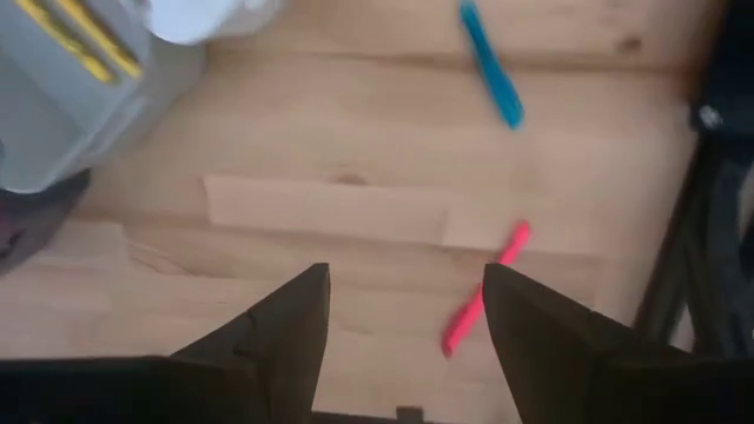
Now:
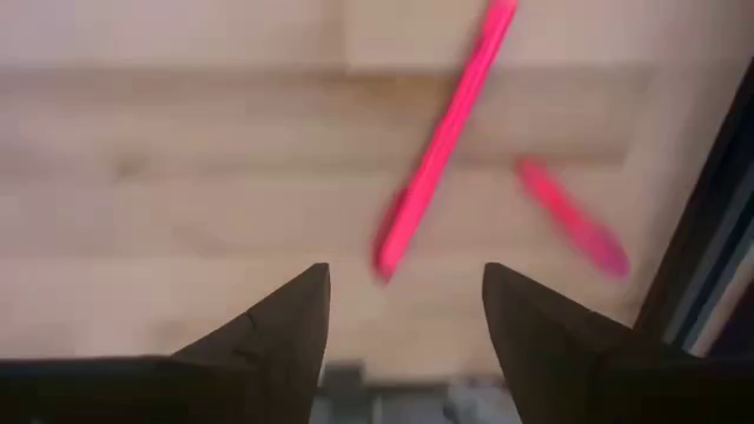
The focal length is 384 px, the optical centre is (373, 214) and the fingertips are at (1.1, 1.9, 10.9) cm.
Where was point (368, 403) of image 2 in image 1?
out of view
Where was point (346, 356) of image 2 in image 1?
[414, 403]
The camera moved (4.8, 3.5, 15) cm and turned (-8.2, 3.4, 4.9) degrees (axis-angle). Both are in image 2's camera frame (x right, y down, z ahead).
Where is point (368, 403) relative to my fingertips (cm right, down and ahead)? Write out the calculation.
Match in image 1: out of view, so can't triangulate
Depth by eye ≈ 25.6 cm
Right of the camera = (x - centre x) · depth / focal length = (368 - 373) · 25.6 / 384 = -0.3 cm
Down from the camera = (y - centre y) · depth / focal length = (403 - 214) · 25.6 / 384 = 12.6 cm
Offset = (right, down, depth) - fingertips = (-0.3, 12.6, 25.6) - (1.1, 1.9, 10.9) = (-1.4, 10.7, 14.7) cm
Between the fingers? no
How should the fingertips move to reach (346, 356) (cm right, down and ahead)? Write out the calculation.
Match in image 1: (414, 403)
Lens distortion: small
Corrected for the turn = (414, 403) rotated by (8.2, -3.4, -4.9) degrees = (402, 335)
Shift in x = 402 - 346 = 56 px
Pixels from centre = 402 - 373 = 29 px
Depth = (focal length · move right - pixels from centre · move ahead) / shift = (384 · 4.8 - 29 · 15) / 56 = (1843.2 - 435) / 56 = 1408.2 / 56 = 25.1 cm
Right of the camera = (x - centre x) · depth / focal length = (346 - 373) · 25.1 / 384 = -1.8 cm
Down from the camera = (y - centre y) · depth / focal length = (356 - 214) · 25.1 / 384 = 9.3 cm
Offset = (right, down, depth) - fingertips = (-1.8, 9.3, 25.1) - (1.1, 1.9, 10.9) = (-2.9, 7.4, 14.2) cm
Between the fingers? no
